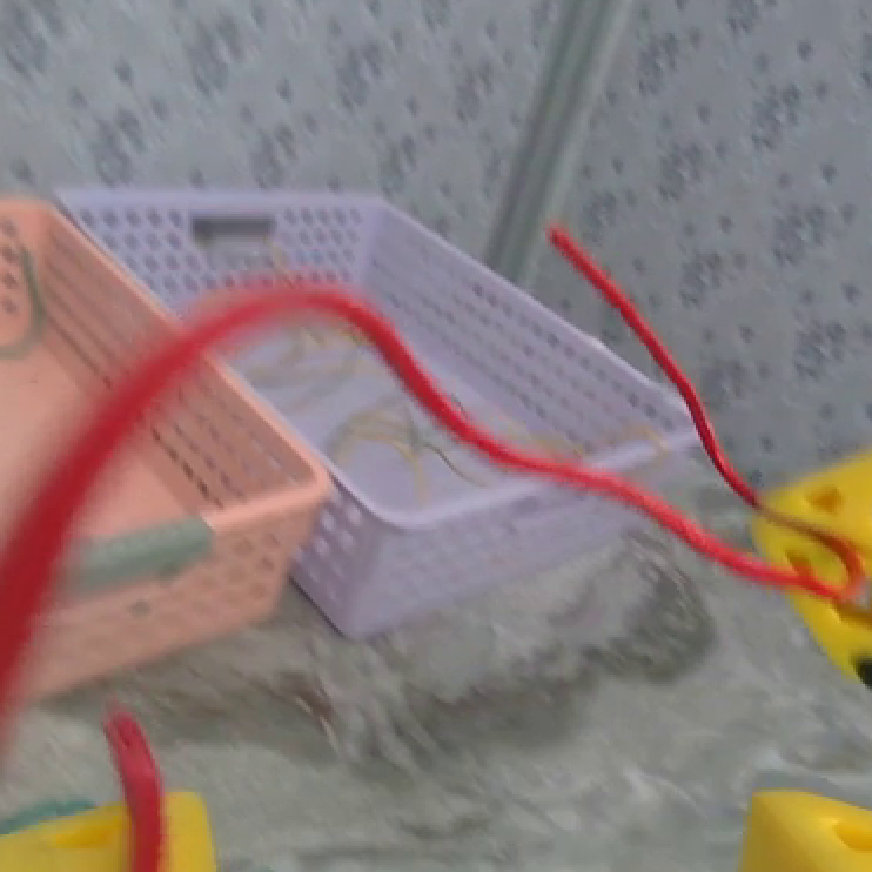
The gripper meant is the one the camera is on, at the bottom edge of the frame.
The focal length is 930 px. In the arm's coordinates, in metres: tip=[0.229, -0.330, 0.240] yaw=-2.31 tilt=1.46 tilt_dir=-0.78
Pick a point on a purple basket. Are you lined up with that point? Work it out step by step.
Purple basket: at (428, 525)
Where the gripper would land, going straight down: below the picture
Gap right in the picture ≈ 0.023 m
Gap up in the picture ≈ 0.257 m
Picture right, in the arm's axes = (cos(yaw), sin(yaw)) = (cos(-2.31), sin(-2.31)) = (-0.674, -0.739)
Picture up, in the arm's axes = (-sin(yaw), cos(yaw)) = (0.739, -0.674)
Move = gap right × picture right + gap up × picture up = 0.023 × (-0.674, -0.739) + 0.257 × (0.739, -0.674) = (0.174, -0.190) m
Target = tip + move = (0.229, -0.330) + (0.174, -0.190) = (0.403, -0.520) m
Distance to move = √(0.174² + (-0.190)²) = 0.258 m
Lined up (within 0.02 m)? 0.258 ≥ 0.02, so no
